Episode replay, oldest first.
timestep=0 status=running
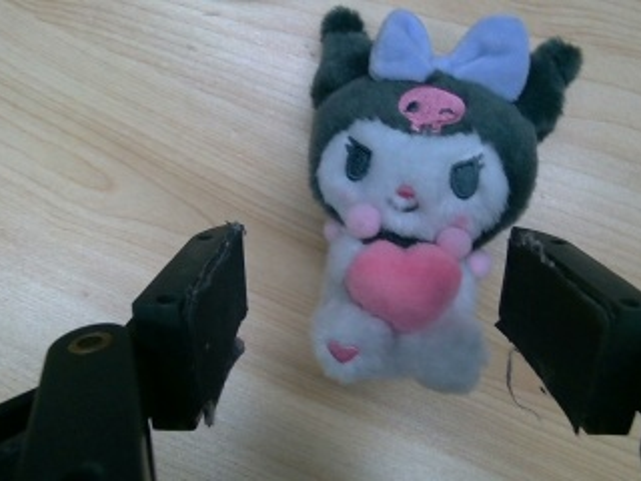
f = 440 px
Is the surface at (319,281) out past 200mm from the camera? no
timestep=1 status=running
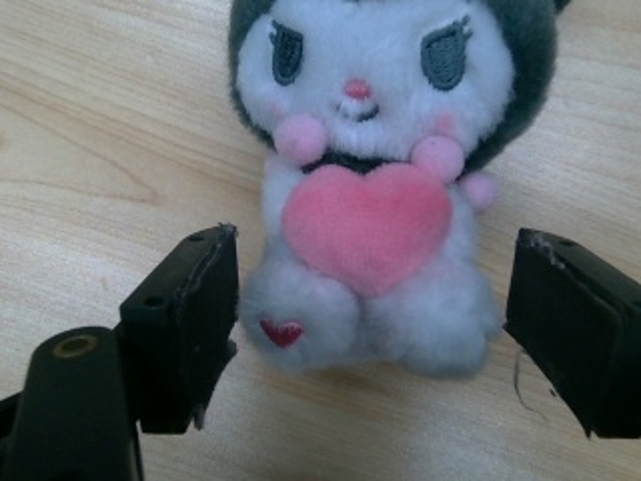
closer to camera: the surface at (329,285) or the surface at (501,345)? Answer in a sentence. The surface at (329,285) is nearer the lens.
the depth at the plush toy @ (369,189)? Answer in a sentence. It's 81mm away.
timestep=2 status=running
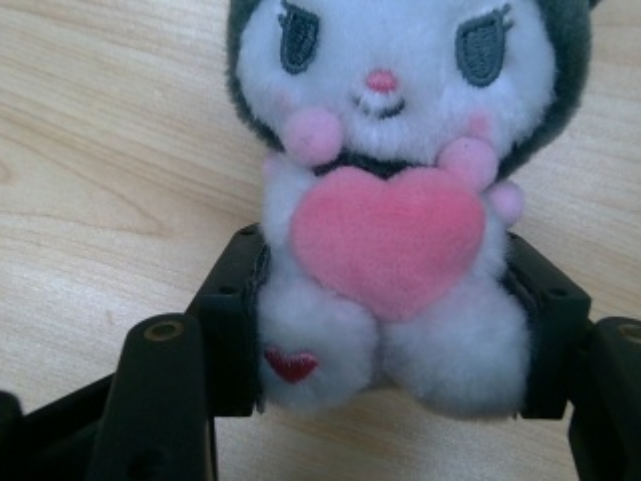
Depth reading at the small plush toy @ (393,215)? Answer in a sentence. The camera is 70mm from the small plush toy @ (393,215).
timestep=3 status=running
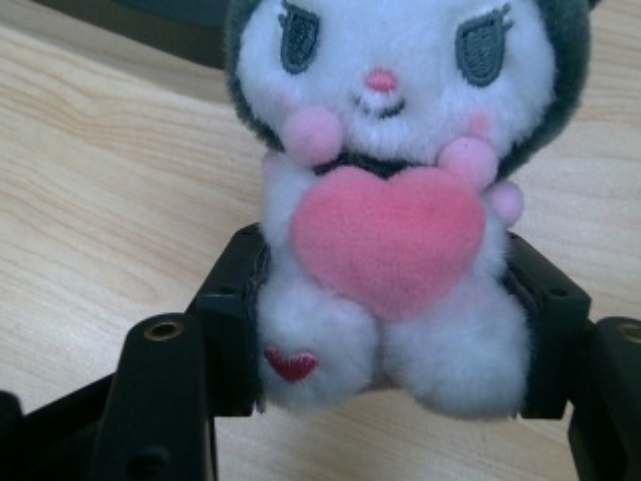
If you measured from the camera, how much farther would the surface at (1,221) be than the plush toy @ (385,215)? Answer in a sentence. I'd say 106mm.
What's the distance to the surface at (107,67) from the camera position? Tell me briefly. 184mm or so.
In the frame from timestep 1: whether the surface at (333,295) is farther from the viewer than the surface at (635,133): no
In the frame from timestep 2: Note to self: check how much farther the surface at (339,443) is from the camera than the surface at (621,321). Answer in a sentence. The gap is 55mm.
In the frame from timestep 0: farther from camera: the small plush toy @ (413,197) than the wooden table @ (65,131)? no
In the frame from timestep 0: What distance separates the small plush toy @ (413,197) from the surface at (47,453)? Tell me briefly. Looks like 98mm.
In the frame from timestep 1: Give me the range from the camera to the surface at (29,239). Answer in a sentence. That's 129mm.
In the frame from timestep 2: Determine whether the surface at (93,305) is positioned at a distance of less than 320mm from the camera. yes
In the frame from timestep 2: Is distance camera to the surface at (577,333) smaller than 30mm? no
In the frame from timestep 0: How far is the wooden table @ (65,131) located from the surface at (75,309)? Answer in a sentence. My estimate is 66mm.
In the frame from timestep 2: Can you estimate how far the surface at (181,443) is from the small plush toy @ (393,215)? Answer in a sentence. My estimate is 44mm.
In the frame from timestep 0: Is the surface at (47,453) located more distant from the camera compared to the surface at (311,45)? no
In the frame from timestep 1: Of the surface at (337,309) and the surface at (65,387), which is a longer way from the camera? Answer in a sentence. That would be the surface at (337,309).
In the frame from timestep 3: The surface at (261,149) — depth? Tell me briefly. Roughly 176mm from the viewpoint.
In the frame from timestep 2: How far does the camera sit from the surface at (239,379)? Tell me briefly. Close to 79mm.
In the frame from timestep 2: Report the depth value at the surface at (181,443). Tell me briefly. 50mm from the camera.
